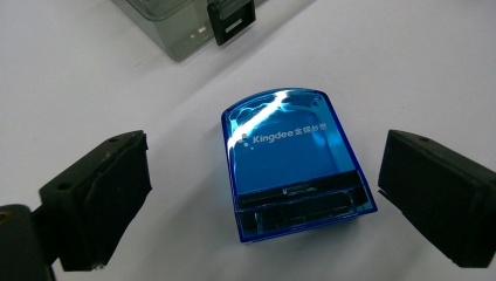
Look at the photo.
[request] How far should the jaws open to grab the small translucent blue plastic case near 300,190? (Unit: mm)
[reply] 47 mm
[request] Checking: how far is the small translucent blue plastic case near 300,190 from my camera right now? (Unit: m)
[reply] 0.093 m
